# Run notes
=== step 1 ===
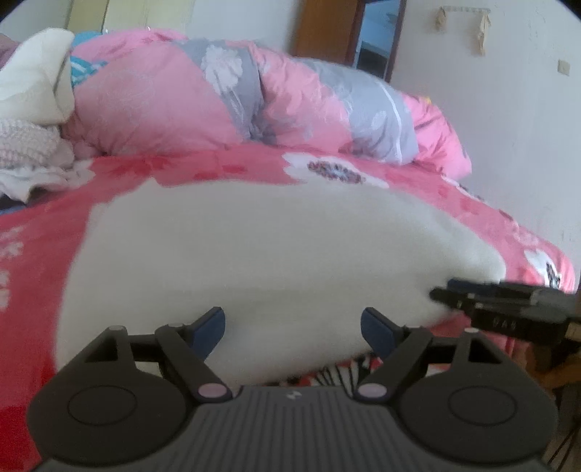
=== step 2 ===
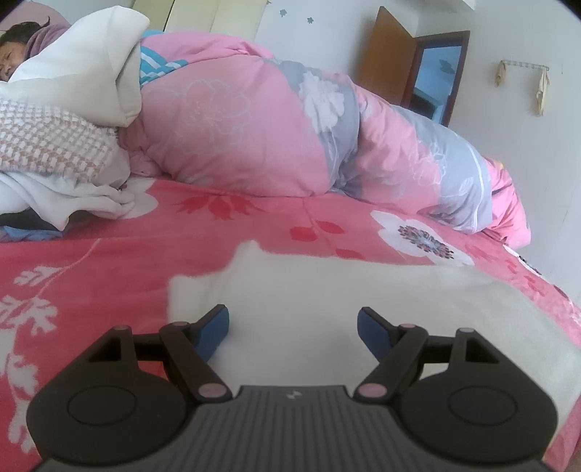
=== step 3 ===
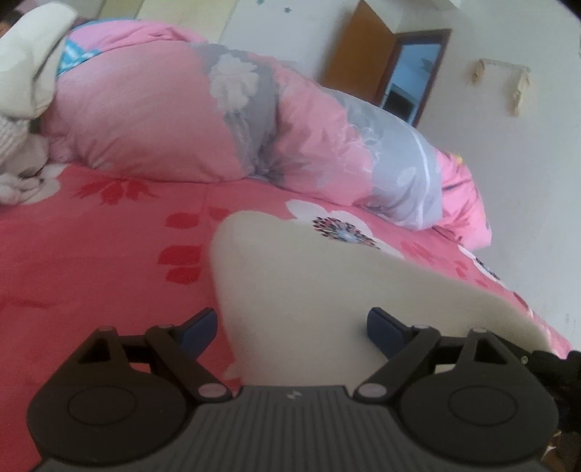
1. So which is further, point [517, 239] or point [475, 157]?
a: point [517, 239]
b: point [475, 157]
b: point [475, 157]
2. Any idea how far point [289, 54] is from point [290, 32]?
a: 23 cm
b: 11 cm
a: 23 cm
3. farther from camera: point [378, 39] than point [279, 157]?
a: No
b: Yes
b: Yes
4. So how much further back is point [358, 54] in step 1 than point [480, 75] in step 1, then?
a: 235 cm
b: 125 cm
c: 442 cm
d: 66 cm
b: 125 cm
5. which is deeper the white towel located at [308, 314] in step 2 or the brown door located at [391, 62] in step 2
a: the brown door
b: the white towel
a: the brown door
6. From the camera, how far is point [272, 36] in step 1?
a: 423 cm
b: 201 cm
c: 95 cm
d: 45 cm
b: 201 cm
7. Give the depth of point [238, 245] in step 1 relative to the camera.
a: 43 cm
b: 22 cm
b: 22 cm
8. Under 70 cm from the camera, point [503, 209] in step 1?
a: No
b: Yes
a: No
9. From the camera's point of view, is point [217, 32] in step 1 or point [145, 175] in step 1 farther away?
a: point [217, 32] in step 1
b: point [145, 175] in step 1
a: point [217, 32] in step 1
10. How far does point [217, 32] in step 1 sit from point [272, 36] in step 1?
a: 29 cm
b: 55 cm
b: 55 cm
